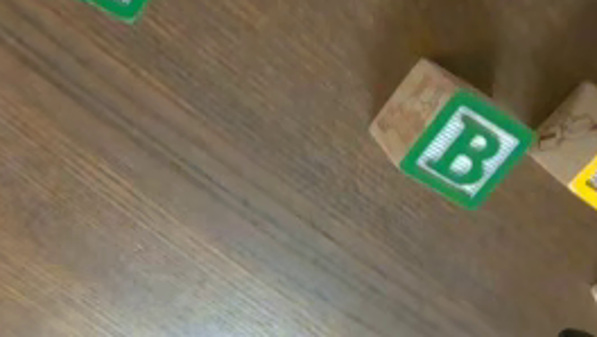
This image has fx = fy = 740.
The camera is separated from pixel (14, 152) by 237 mm.
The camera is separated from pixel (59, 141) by 238 mm.
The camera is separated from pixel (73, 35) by 224 mm.
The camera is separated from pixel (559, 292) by 301 mm.
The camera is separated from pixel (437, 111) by 228 mm.
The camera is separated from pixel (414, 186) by 270 mm.
